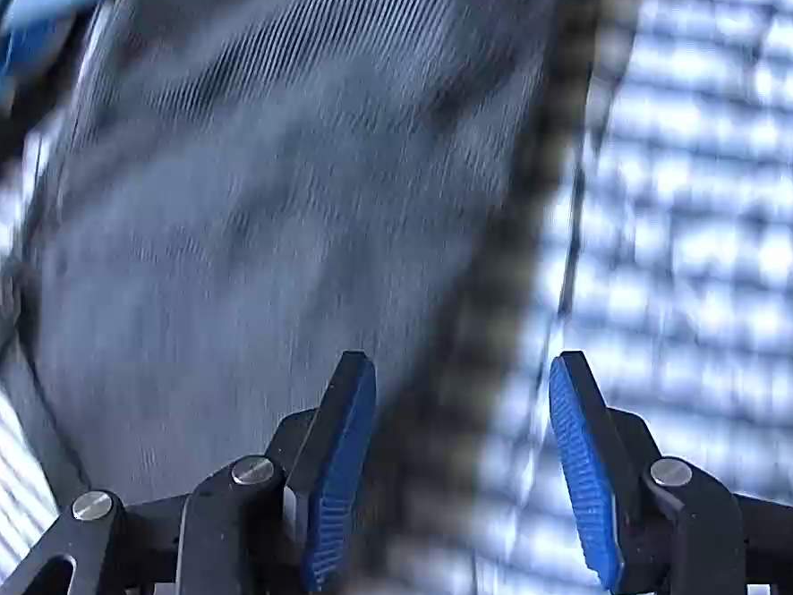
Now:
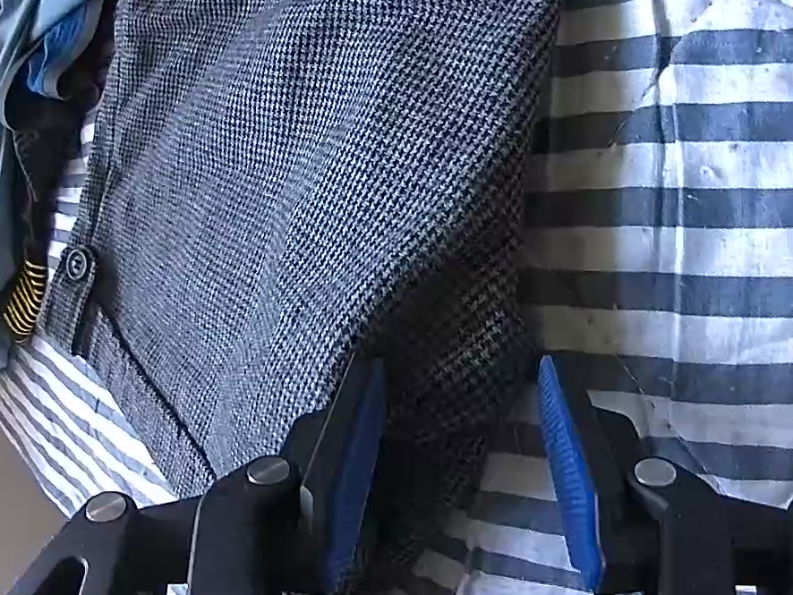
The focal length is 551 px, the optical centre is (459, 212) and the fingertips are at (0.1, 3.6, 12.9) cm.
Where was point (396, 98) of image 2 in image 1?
[331, 296]
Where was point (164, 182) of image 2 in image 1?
[100, 257]
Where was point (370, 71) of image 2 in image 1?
[314, 258]
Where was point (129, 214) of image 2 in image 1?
[61, 272]
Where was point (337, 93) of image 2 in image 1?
[280, 262]
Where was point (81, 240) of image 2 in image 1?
[12, 275]
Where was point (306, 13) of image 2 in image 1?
[265, 173]
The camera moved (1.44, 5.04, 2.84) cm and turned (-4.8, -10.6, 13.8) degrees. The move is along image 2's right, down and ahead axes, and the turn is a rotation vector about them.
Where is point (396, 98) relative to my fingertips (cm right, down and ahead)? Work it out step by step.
Same point in image 1: (331, 296)
Lens distortion: small
With the camera's turn undone = (331, 296) rotated by (4.8, 10.6, -13.8) degrees = (452, 263)
Disparity in y = 263 − 98 = 165 px
Pixels from centre = 263 − 212 = 51 px
Depth = (focal length × move down − pixels from centre × move ahead) ÷ disparity = (551 × 5.04 − 51 × 2.84) ÷ 165 = (2777.04 − 144.84) ÷ 165 = 2632.2 ÷ 165 = 16.0 cm
Right of the camera = (x − centre x) × depth ÷ focal length = (396 − 459) × 16.0 ÷ 551 = -1.8 cm
Down from the camera = (y − centre y) × depth ÷ focal length = (98 − 212) × 16.0 ÷ 551 = -3.3 cm
From the fingertips = (right, down, depth) − fingertips = (-1.8, -3.3, 16.0) − (0.1, 3.6, 12.9) = (-1.9, -6.9, 3.1) cm
Between the fingers? no
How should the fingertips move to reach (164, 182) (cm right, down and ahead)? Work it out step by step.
Same point in image 1: (100, 257)
Lens distortion: too large to triangulate
Estimated depth ≈ 23.1 cm
Right of the camera ≈ -13.8 cm
Down from the camera ≈ -1.4 cm
From the fingertips = (right, down, depth) − fingertips = (-13.8, -1.4, 23.1) − (0.1, 3.6, 12.9) = (-13.9, -5.0, 10.2) cm
Between the fingers? no
